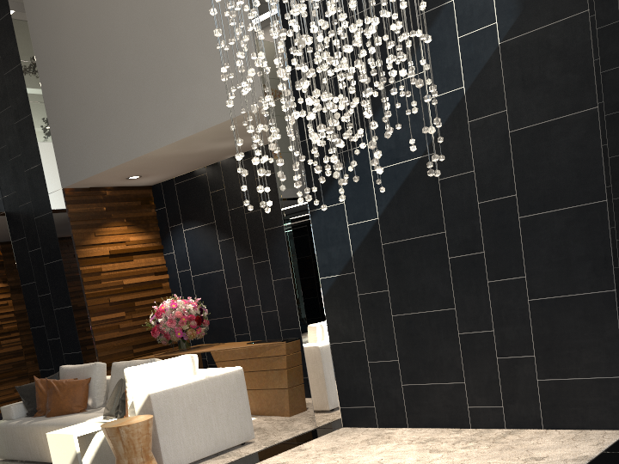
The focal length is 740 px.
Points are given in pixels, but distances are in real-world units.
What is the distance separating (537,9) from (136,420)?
3765 mm

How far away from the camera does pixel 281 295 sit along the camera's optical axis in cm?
835

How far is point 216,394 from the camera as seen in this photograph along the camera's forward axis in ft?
19.5

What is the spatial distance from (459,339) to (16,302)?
637cm

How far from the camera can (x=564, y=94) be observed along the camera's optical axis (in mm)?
5050

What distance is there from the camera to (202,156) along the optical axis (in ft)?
27.4

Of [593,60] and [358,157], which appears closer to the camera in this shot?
[593,60]

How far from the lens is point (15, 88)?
904cm

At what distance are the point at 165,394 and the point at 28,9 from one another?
17.0 feet

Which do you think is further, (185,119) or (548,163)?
(185,119)

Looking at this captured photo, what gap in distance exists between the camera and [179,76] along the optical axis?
7262 mm

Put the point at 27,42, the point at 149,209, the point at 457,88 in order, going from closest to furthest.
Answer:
the point at 457,88, the point at 27,42, the point at 149,209

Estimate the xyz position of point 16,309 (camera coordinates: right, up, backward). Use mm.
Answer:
(-3853, -985, -9574)

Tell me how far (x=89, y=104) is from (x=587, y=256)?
17.7ft

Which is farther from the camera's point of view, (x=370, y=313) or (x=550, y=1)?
(x=370, y=313)

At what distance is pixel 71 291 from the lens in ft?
28.6

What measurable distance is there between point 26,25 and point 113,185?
6.26 feet

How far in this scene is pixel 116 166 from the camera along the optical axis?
26.2 ft

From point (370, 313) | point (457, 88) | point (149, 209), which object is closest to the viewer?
point (457, 88)

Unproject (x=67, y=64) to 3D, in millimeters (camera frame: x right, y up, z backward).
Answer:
(-2587, 1749, -8349)

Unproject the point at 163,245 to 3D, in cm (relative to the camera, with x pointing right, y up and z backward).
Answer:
(-186, -17, -956)

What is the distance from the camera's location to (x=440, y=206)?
5611 mm

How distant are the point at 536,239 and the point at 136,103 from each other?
169 inches
